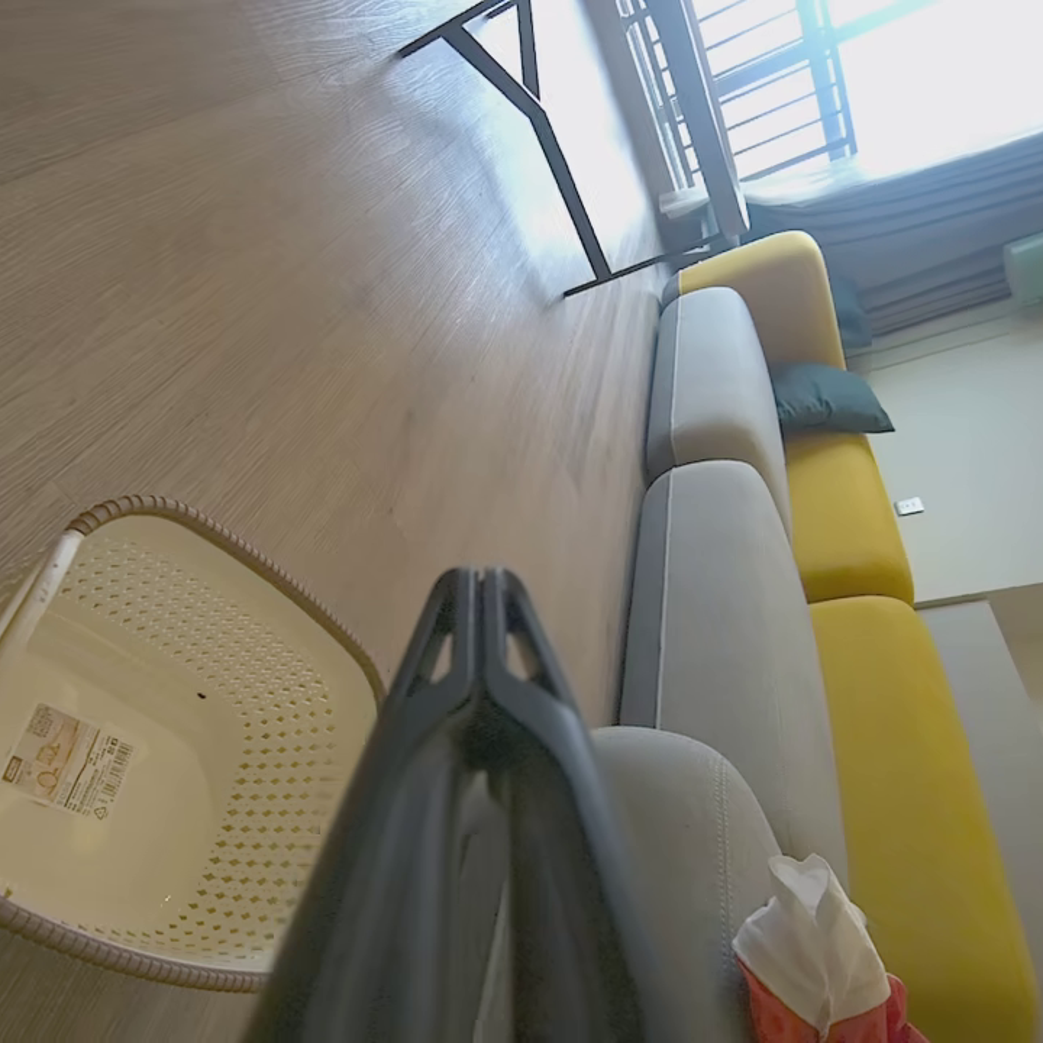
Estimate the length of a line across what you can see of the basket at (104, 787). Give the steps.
Physical span ~ 22.7 cm
Opposite edges: (30, 939), (229, 535)
Span in the image = sqrt((229 - 30)**2 + (939 - 535)**2) = 450 px
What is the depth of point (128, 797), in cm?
50.2
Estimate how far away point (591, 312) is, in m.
2.00
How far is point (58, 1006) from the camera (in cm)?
43.7
